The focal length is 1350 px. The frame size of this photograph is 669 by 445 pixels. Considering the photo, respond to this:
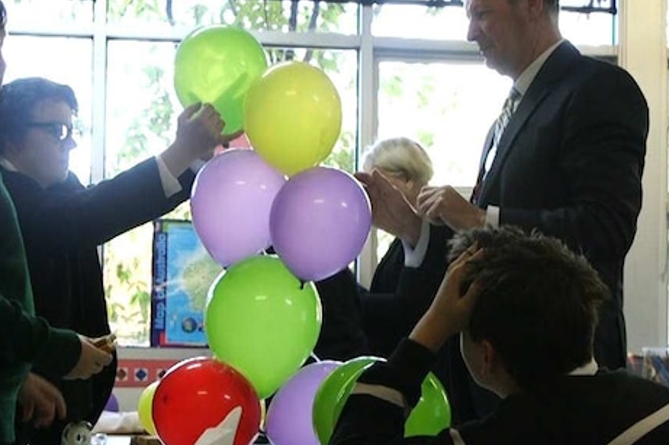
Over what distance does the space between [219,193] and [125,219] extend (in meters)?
0.19

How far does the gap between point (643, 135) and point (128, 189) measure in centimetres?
91

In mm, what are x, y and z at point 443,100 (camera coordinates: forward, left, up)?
(5180, -413, 463)

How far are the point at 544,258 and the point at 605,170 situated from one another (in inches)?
21.0

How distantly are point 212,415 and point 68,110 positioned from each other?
739mm

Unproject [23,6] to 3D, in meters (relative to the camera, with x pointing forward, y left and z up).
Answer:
(4.88, 1.13, 0.78)

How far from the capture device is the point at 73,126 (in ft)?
8.67

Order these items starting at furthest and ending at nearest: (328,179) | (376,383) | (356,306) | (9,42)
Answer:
(9,42) → (356,306) → (328,179) → (376,383)

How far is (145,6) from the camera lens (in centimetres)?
496

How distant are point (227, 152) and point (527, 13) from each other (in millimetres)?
635

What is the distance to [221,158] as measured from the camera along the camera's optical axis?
2503 mm

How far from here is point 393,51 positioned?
5.13 meters

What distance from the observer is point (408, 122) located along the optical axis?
16.9 feet

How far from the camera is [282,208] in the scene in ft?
7.76

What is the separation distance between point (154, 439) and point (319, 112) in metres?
0.76

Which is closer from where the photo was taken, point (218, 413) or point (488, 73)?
point (218, 413)

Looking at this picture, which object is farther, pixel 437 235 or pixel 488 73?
pixel 488 73

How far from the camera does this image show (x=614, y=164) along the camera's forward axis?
2.35m

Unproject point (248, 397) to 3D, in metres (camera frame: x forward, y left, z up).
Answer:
(2.24, 0.14, -0.29)

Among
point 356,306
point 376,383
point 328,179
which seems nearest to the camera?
point 376,383

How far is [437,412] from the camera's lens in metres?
2.18

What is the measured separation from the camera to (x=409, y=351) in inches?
75.5
